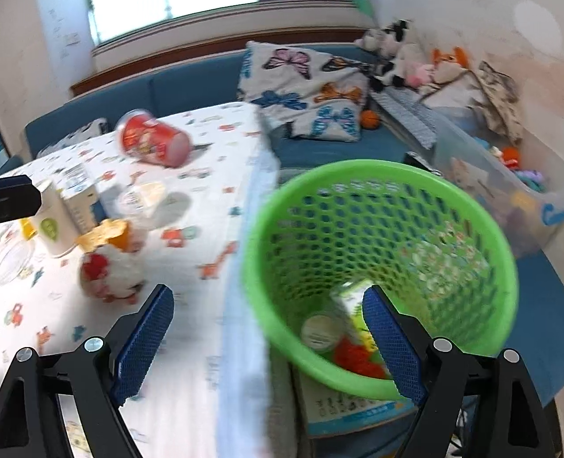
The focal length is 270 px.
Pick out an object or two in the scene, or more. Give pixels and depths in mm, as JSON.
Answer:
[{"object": "green basket", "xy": [376, 177], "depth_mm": 326}]

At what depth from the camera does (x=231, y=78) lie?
114.0 cm

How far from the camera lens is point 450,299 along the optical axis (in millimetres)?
296

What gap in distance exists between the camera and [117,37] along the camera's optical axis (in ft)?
4.76

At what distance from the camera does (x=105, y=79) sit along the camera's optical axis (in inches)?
51.07

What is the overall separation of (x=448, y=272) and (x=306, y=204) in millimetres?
209

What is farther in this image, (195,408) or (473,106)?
(473,106)

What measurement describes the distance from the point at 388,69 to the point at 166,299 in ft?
4.26

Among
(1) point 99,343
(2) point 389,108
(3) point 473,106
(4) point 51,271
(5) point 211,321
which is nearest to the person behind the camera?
(1) point 99,343

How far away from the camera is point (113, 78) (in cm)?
130.7

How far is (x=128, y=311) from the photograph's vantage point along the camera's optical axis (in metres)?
0.21

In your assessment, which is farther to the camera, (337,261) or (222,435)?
(337,261)

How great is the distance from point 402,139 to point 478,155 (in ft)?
1.86

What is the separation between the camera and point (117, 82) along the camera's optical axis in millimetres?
1192

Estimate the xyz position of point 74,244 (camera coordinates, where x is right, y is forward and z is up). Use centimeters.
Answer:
(-26.2, 27.2, -2.3)

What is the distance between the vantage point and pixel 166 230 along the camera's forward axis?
0.923ft

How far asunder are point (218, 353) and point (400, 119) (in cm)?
105.6

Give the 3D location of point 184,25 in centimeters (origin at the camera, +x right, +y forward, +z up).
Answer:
(-68.4, 145.6, 145.2)
